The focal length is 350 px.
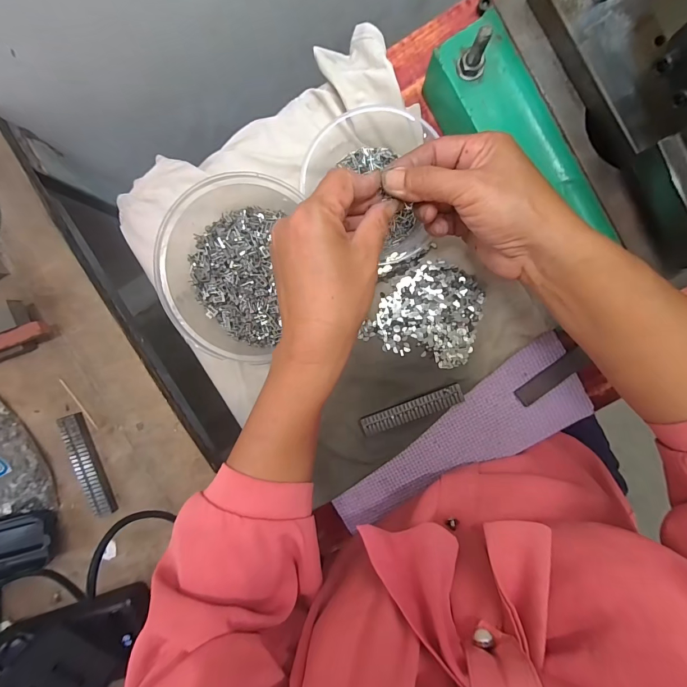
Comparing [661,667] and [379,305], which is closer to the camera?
[661,667]

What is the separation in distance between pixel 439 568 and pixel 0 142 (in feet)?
1.567

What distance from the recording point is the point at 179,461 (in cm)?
32.9

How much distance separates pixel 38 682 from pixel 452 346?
0.437m

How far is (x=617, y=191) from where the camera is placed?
26.1 cm

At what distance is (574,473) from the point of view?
1.122ft

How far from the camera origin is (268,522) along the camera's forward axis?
215 millimetres

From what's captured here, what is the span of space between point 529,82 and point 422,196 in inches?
5.58

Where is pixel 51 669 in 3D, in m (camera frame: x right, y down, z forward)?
(-0.239, 0.266, 0.286)

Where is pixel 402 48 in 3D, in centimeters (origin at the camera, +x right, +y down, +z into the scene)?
(5.5, -27.2, 32.3)

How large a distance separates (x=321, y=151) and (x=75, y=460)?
1.197 feet

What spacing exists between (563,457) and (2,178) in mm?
586

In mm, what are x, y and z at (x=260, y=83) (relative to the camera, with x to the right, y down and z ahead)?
(-109, -340, 457)

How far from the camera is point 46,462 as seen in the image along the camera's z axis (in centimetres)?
32.5

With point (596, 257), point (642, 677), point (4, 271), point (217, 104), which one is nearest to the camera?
point (642, 677)

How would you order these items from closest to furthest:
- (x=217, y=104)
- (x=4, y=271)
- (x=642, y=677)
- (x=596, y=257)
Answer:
(x=642, y=677) < (x=596, y=257) < (x=4, y=271) < (x=217, y=104)

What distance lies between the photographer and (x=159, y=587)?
22.6cm

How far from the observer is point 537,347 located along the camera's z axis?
1.096 ft

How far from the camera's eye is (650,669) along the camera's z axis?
150 mm

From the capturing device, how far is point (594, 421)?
0.456m

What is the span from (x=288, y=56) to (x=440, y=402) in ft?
1.528

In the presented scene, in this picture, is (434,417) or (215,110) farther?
(215,110)
